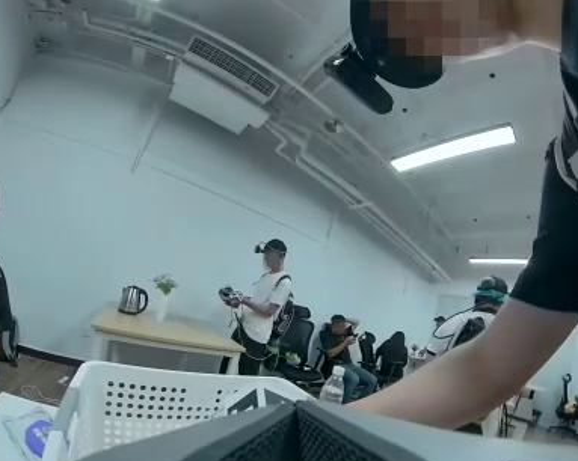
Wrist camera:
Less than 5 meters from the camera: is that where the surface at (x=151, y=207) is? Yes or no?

Yes

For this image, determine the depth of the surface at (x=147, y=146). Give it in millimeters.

Depth: 2303 millimeters.

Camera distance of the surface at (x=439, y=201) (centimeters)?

398 centimeters from the camera.

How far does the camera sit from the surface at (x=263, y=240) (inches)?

It's 114 inches away.

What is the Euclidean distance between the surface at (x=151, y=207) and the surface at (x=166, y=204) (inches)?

They're about 6 inches apart.

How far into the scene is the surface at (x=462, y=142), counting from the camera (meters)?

Depth: 1.76 meters.

